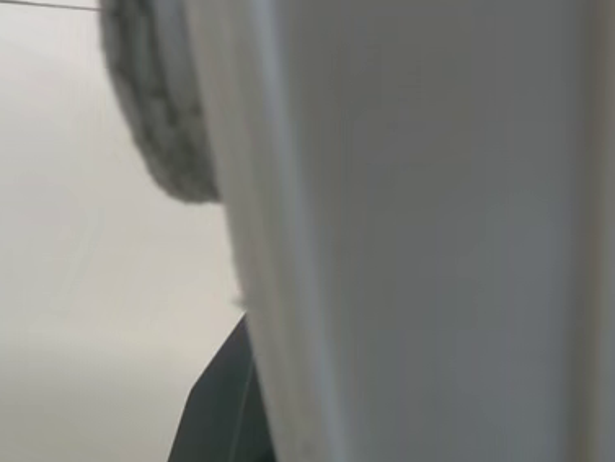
**Question:** How far is point (570, 53) from where the picture was taken (millimeters)?
**Answer:** 48 mm

**Question:** What's the distance from my viewpoint to point (579, 33) (millimeters)?
**Answer:** 47 mm

**Question:** Measure the straight-line distance from point (508, 17) to point (579, 33). Measure in millimeters.
**Answer:** 6 mm

**Question:** What's the distance between point (372, 33) and point (609, 10) (millimeters)?
**Answer:** 18 mm

**Question:** Give me the depth of point (609, 10). Measure in millimeters.
**Answer:** 46 mm

